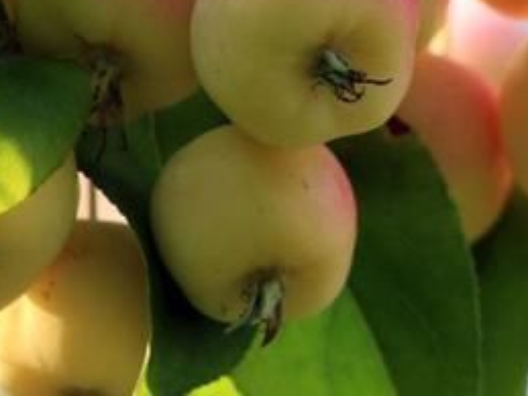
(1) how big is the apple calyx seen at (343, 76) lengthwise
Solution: 1.1 centimetres
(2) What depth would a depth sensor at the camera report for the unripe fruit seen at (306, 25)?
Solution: 40.9 centimetres
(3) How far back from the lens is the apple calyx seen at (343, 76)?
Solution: 41.0 centimetres
